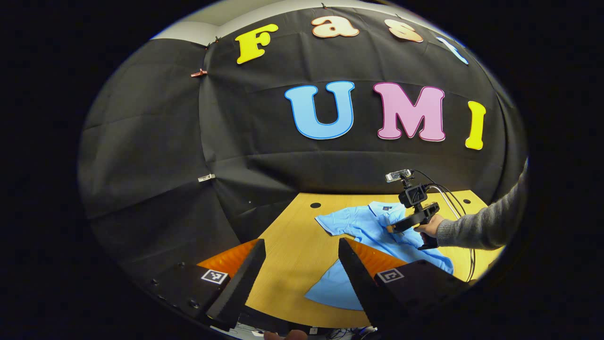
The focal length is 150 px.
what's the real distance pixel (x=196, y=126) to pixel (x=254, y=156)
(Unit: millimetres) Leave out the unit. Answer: 370
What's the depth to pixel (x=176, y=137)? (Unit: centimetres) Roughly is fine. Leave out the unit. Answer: 50
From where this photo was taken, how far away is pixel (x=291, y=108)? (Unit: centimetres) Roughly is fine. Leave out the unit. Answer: 60
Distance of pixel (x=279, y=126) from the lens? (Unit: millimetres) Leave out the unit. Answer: 655
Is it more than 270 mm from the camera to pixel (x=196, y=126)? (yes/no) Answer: yes
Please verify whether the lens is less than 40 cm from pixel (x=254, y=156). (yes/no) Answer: no
